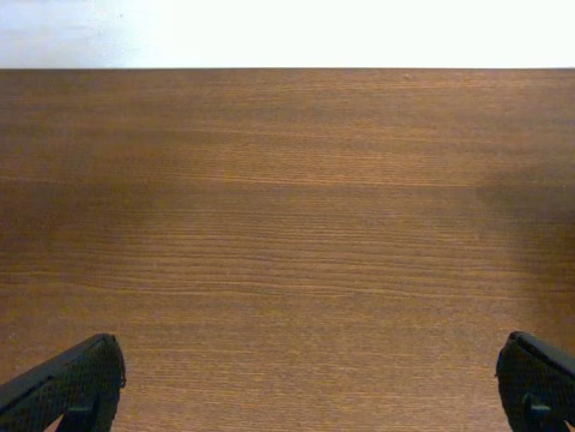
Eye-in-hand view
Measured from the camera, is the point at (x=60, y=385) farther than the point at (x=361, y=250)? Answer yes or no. no
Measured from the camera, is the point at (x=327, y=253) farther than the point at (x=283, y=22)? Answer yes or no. no
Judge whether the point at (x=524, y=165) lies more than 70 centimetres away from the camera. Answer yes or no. no
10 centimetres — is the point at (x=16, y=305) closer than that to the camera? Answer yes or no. no
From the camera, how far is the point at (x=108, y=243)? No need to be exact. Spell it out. thirty-six centimetres
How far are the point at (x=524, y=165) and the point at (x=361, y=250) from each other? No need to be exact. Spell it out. eighteen centimetres
